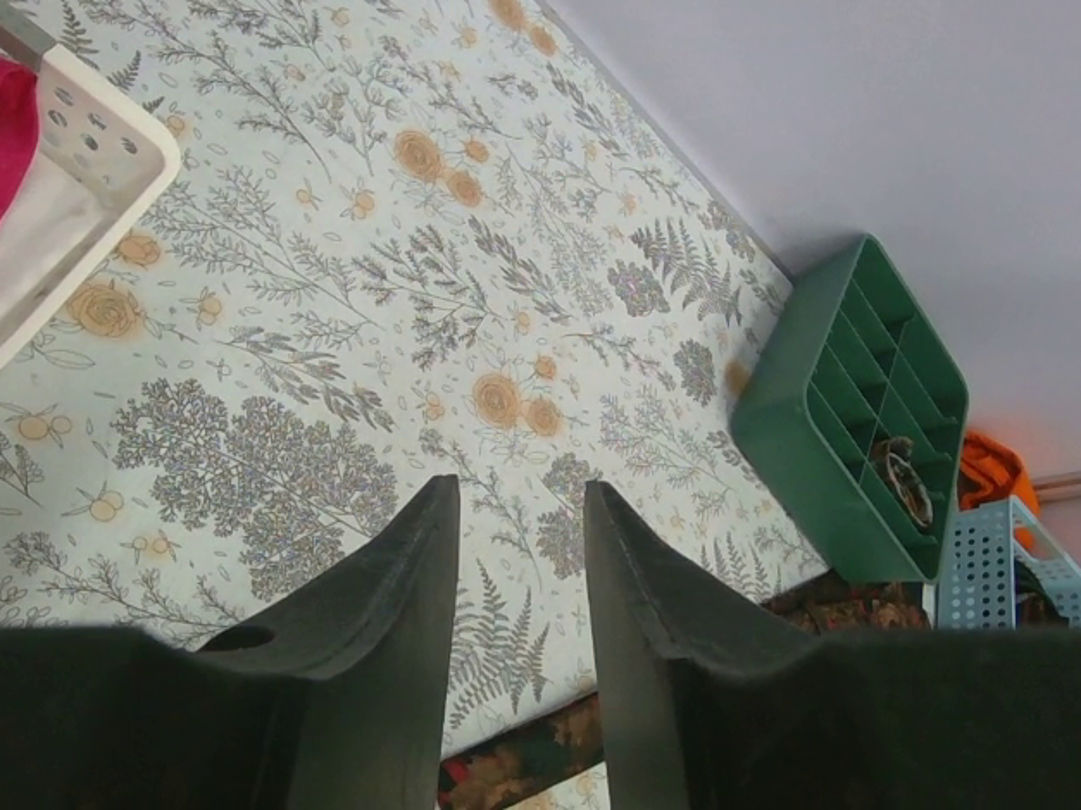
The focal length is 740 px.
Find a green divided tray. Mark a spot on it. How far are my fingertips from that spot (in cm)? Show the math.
Where the fingertips would meet: at (525, 498), depth ≈ 14.9 cm
Green divided tray: at (854, 386), depth ≈ 68.9 cm
Forward = object depth − fingertip depth = 68.9 − 14.9 = 54.0 cm
Right of the fingertips ≈ 29.9 cm
Down from the fingertips ≈ -3.5 cm
Distance = √(forward² + right² + down²) = √(54.0² + 29.9² + (-3.5)²) = 61.8 cm
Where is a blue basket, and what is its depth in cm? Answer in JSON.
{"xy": [981, 550], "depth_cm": 82.9}
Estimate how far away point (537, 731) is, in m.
0.452
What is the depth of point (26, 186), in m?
0.314
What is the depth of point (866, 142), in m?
0.694
